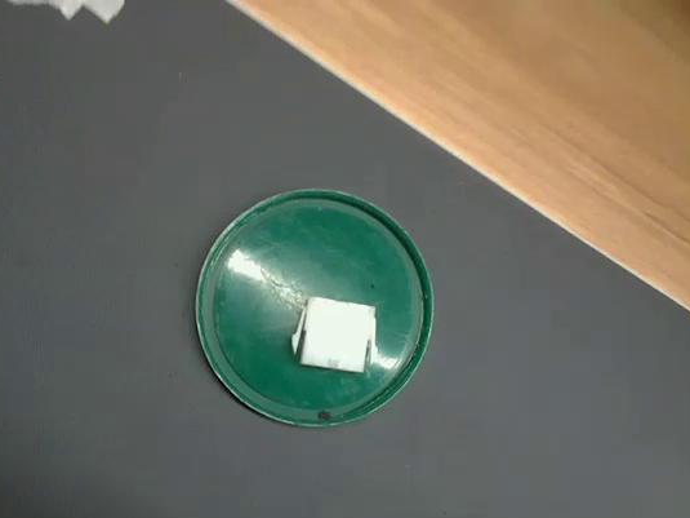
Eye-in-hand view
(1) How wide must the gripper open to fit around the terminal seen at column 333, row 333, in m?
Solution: The true width of the terminal seen at column 333, row 333 is 0.029 m.
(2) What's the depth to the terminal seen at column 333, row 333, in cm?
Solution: The depth of the terminal seen at column 333, row 333 is 28.3 cm.
